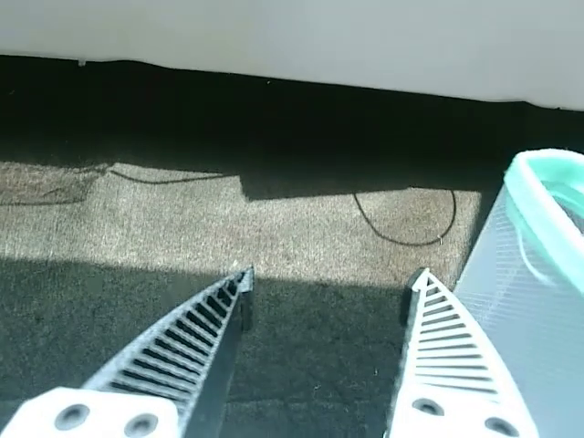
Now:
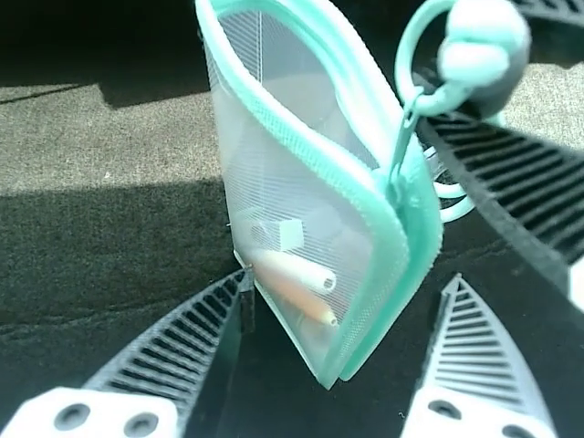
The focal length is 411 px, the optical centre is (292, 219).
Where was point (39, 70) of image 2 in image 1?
[191, 158]
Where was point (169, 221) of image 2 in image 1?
[283, 317]
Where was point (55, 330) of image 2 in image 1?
hidden
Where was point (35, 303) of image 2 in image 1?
hidden
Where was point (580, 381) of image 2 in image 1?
out of view
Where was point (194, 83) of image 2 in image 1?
[323, 186]
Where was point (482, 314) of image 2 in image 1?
on the gripper
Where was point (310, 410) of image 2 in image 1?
out of view
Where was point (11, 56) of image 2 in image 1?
[170, 142]
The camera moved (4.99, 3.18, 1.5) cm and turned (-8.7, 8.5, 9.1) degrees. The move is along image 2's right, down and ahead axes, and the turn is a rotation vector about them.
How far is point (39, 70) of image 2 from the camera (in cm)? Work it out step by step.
In image 1: (191, 158)
Lens distortion: small
Without the rotation = (191, 158) rotated by (8.7, -8.5, -9.1) degrees = (104, 111)
Parallax in x = 104 - 39 = 65 px
Pixels from centre = 104 - 292 = -188 px
Depth = (focal length * move right - pixels from centre * move ahead) / parallax = (411 * 4.99 - (-188) * 1.5) / 65 = (2050.89 - (-282)) / 65 = 2332.89 / 65 = 35.9 cm
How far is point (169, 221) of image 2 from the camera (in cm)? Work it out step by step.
In image 1: (283, 317)
Lens distortion: small
Without the rotation = (283, 317) rotated by (8.7, -8.5, -9.1) degrees = (233, 259)
Parallax in x = 233 - 169 = 64 px
Pixels from centre = 233 - 292 = -59 px
Depth = (focal length * move right - pixels from centre * move ahead) / parallax = (411 * 4.99 - (-59) * 1.5) / 64 = (2050.89 - (-88.5)) / 64 = 2139.39 / 64 = 33.4 cm
